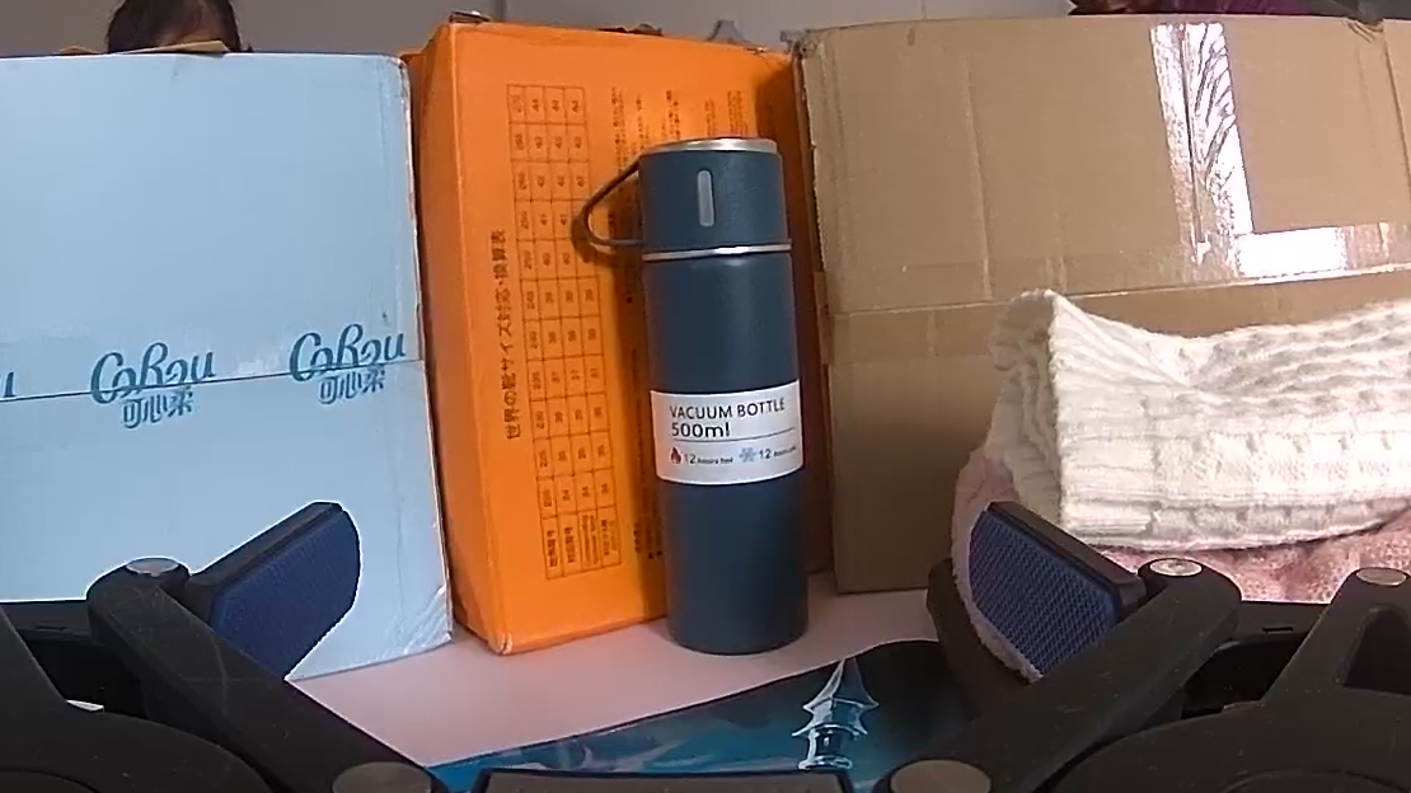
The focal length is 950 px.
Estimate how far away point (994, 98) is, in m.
0.447
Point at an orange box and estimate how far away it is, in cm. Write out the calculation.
Location: (538, 327)
Edge pixels: (597, 31), (640, 622)
Size in pixels = √((640 - 597)² + (622 - 31)²) = 593 px
Physical size ≈ 29.1 cm
Distance = focal length × physical size / size in pixels = 950 × 29.1 / 593 = 46.6 cm
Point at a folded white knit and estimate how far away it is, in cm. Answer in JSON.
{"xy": [1299, 416], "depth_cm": 23.8}
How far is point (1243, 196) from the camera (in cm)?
42.6
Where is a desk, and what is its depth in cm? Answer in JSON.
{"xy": [606, 683], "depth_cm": 37.7}
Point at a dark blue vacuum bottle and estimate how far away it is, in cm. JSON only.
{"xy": [727, 392], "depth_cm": 40.0}
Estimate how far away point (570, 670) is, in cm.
39.4
